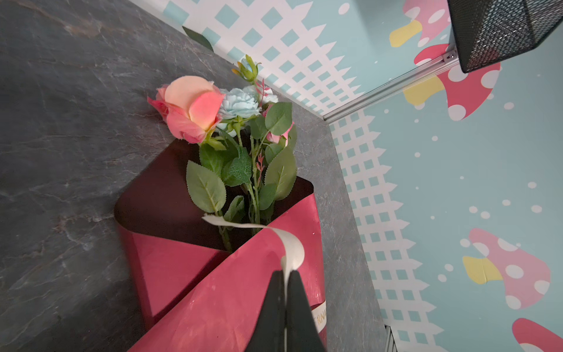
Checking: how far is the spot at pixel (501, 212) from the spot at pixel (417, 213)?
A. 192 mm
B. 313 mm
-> A
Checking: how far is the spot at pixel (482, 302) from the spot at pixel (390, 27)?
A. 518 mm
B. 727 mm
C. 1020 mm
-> B
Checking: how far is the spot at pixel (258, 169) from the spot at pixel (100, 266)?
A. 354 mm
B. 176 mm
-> B
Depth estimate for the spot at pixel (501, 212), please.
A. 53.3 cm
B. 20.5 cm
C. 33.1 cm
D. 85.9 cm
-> A
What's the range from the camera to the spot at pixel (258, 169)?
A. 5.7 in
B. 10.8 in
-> B
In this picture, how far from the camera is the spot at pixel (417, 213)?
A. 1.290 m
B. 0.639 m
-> B
